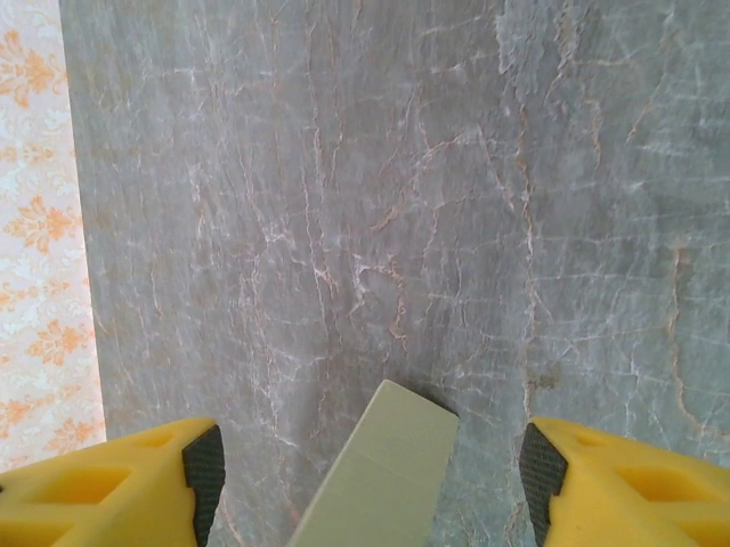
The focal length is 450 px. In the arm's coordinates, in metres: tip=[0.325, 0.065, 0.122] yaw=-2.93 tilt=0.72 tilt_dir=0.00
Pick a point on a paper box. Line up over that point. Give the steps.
Paper box: at (382, 484)
Going straight down, the gripper lands at: (554, 294)
Gap right in the image ≈ -0.033 m
Gap up in the image ≈ -0.067 m
Image right, in the arm's axes = (cos(yaw), sin(yaw)) = (cos(-2.93), sin(-2.93)) = (-0.978, -0.210)
Image up, in the arm's axes = (-sin(yaw), cos(yaw)) = (0.210, -0.978)
Move = gap right × image right + gap up × image up = -0.033 × (-0.978, -0.210) + (-0.067) × (0.210, -0.978) = (0.018, 0.072) m
Target = tip + move = (0.325, 0.065) + (0.018, 0.072) = (0.343, 0.137) m
Distance to move = √(0.018² + 0.072²) = 0.074 m
Already lined up (within 0.02 m)? 0.074 ≥ 0.02, so no
